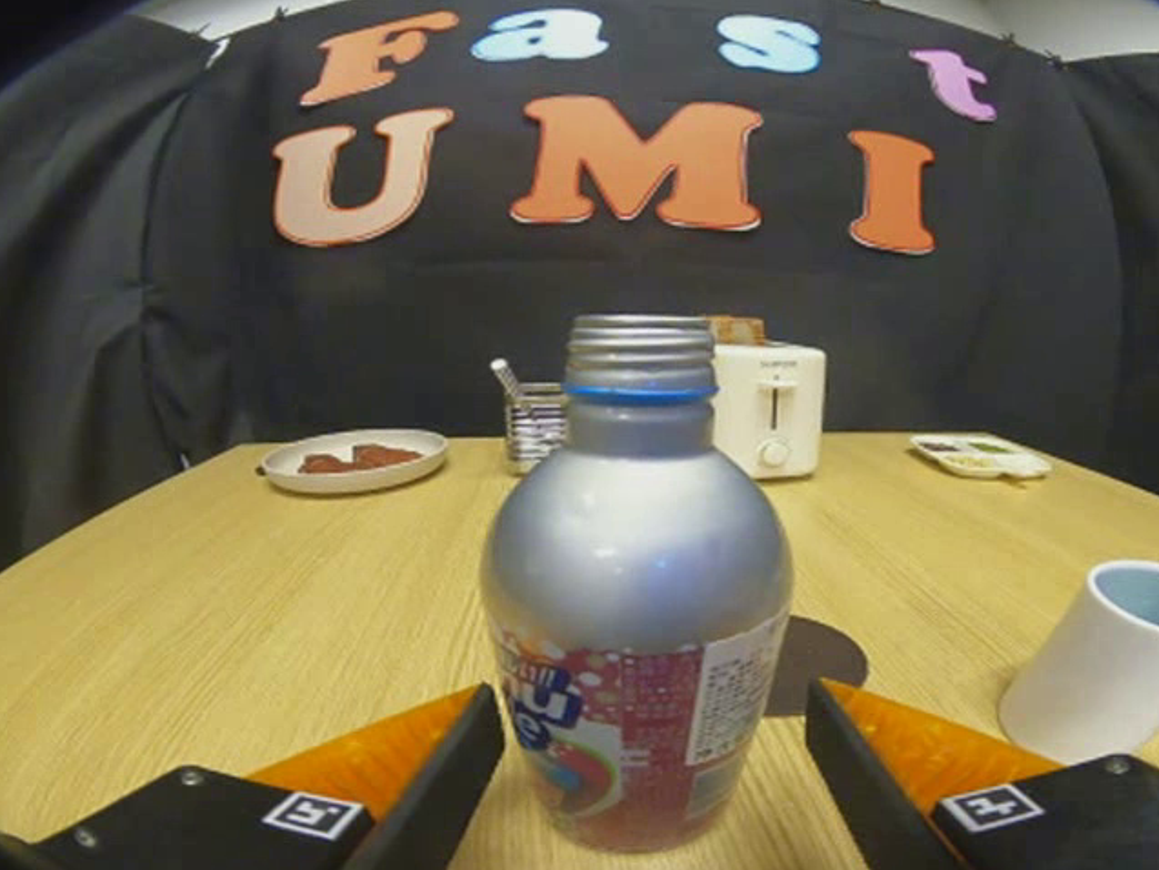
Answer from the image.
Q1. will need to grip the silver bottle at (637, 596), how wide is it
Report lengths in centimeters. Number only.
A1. 6.1

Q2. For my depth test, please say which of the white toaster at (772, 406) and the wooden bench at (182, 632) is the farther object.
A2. white toaster

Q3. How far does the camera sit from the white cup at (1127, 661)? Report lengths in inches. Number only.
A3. 5.1

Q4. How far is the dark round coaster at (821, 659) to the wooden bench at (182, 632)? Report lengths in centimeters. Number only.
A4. 33.7

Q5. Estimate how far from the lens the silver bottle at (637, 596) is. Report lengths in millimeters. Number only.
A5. 102

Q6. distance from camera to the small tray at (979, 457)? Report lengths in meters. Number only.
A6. 0.588

